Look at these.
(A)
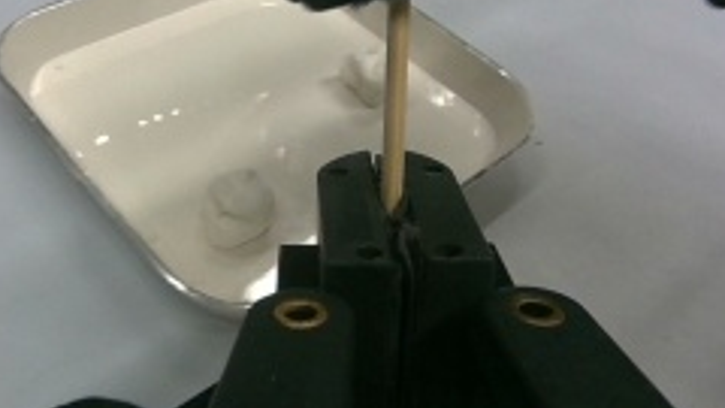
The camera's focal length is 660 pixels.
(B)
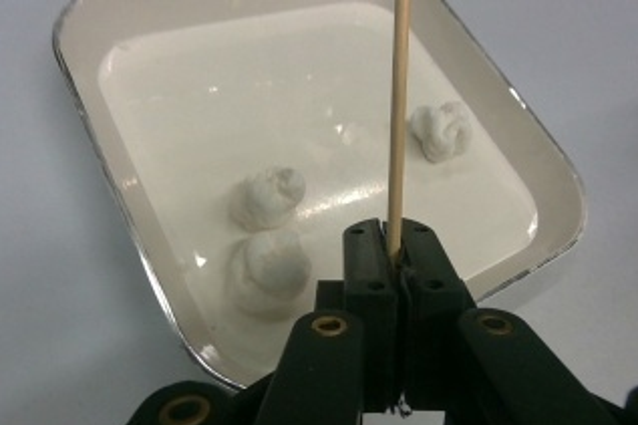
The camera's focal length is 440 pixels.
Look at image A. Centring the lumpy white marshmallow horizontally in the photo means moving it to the right.
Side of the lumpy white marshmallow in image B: right.
